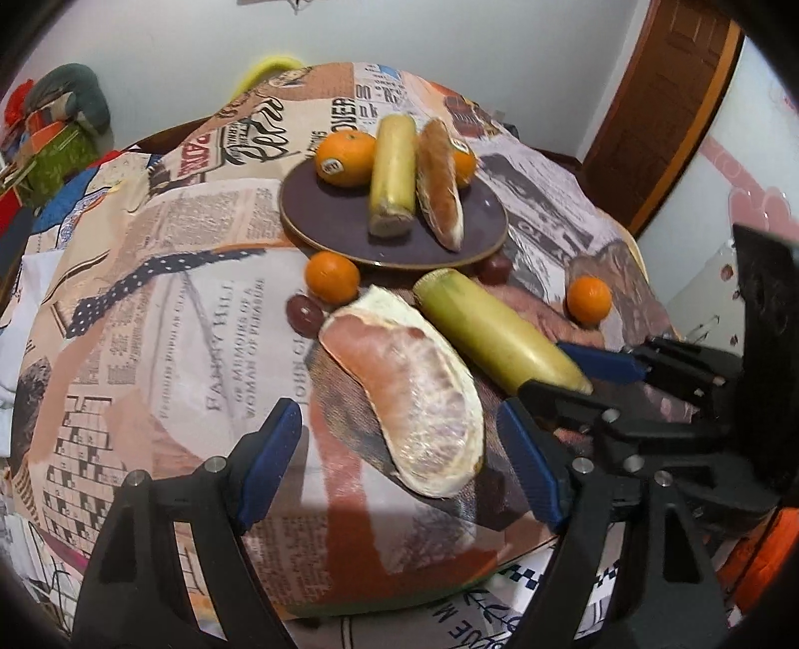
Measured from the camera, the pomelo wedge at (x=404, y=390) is 14 centimeters away.
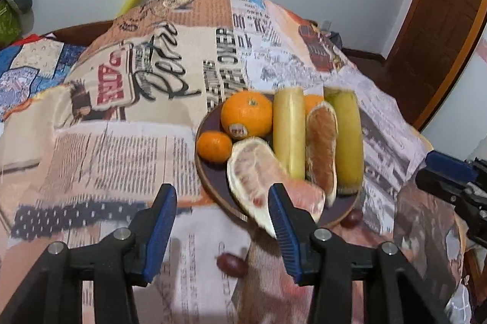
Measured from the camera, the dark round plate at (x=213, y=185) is 21 centimeters away.
